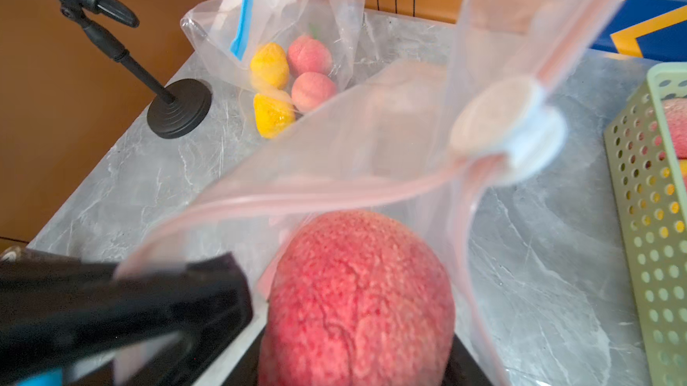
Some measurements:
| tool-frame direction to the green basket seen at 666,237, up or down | down |
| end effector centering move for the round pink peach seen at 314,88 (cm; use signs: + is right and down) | (-6.2, -3.7) |
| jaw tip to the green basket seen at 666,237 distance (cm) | 28.5 |
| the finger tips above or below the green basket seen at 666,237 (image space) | below |
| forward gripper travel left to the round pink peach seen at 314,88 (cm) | 31.7 |
